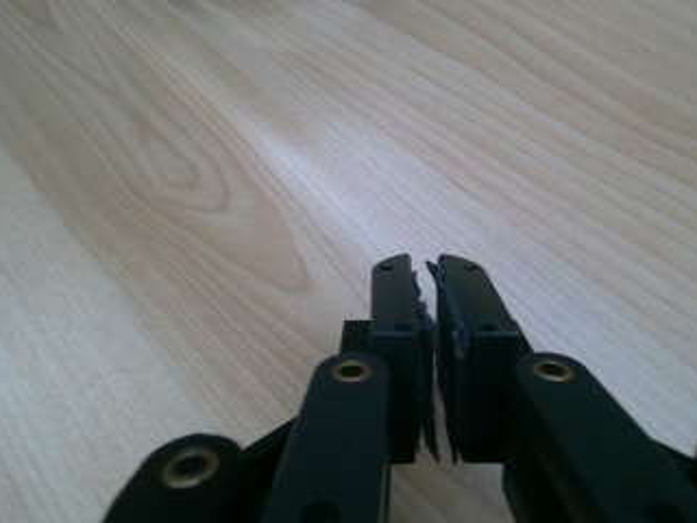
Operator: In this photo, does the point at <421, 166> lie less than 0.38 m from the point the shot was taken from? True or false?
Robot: True.
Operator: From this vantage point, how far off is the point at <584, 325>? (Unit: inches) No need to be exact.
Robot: 5 in.
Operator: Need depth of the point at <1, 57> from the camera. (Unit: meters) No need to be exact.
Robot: 0.19 m.
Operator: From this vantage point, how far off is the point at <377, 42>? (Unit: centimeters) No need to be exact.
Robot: 18 cm.
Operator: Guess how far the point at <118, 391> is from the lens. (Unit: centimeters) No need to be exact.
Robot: 12 cm.
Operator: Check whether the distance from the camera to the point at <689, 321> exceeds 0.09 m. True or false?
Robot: True.
